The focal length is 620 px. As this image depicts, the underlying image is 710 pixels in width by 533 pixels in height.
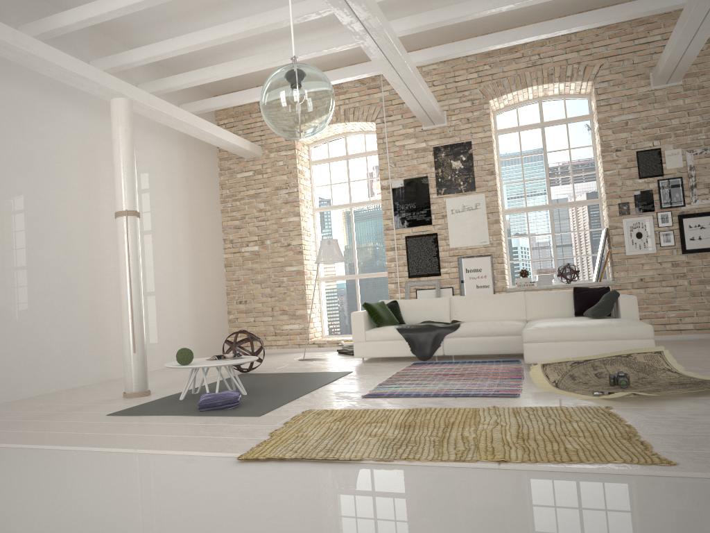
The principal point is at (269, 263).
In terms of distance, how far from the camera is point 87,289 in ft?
25.9

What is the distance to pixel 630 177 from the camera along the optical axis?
867 cm

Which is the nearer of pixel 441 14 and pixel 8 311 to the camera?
pixel 8 311

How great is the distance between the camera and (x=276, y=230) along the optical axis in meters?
10.9

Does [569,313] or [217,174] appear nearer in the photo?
[569,313]

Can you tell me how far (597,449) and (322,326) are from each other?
8.08 m

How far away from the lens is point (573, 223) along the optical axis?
957 cm

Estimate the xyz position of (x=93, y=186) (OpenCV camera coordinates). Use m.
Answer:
(-2.34, -1.02, 8.18)

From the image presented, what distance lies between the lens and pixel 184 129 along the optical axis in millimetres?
9095

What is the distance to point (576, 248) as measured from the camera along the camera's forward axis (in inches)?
376

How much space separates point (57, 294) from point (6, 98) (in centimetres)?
232

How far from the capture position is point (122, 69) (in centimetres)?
825

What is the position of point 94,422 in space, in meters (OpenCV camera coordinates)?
(-1.40, 1.27, 4.93)

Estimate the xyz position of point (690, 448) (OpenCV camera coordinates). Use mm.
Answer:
(2072, 911, 3041)

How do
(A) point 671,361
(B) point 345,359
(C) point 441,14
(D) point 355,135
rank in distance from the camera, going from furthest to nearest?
(D) point 355,135 → (B) point 345,359 → (C) point 441,14 → (A) point 671,361

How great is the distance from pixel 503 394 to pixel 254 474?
257cm

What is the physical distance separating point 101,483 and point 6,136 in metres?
4.95

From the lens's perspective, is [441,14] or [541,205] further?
[541,205]

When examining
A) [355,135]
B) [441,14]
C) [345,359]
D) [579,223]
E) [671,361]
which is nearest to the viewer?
[671,361]

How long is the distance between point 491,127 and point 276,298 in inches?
177

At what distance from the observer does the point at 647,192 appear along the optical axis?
8563 mm

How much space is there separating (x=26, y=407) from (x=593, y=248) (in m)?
8.24

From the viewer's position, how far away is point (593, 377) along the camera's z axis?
17.0 ft
